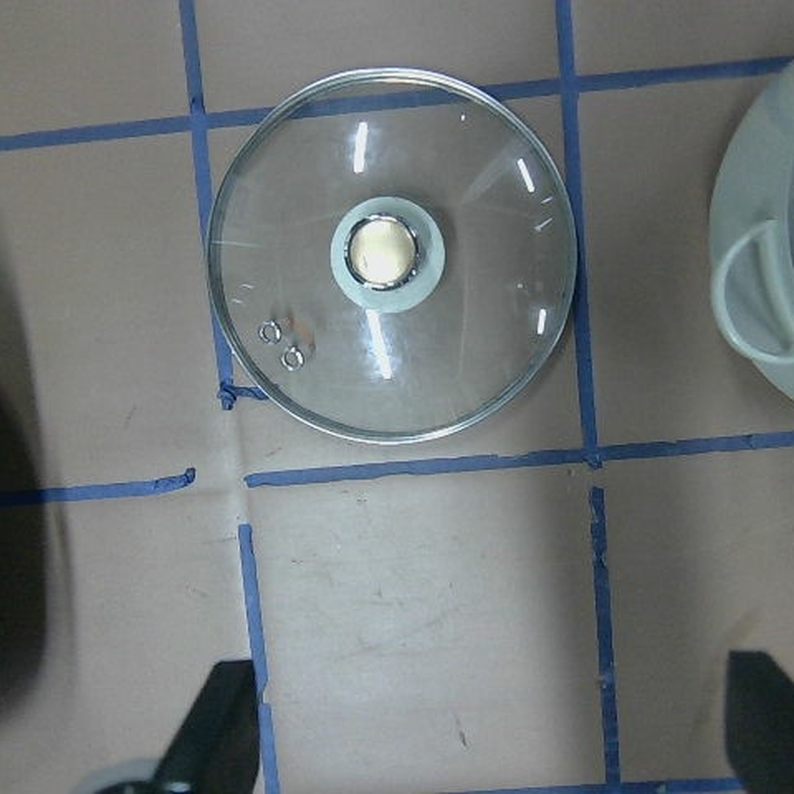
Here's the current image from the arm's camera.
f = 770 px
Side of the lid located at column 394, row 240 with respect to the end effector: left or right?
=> left
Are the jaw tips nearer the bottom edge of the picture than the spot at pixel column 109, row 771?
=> no
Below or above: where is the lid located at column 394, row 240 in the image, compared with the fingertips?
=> above
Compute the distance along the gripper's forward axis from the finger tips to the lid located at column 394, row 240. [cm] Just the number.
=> 29.2
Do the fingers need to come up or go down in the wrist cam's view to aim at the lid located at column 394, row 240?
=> up
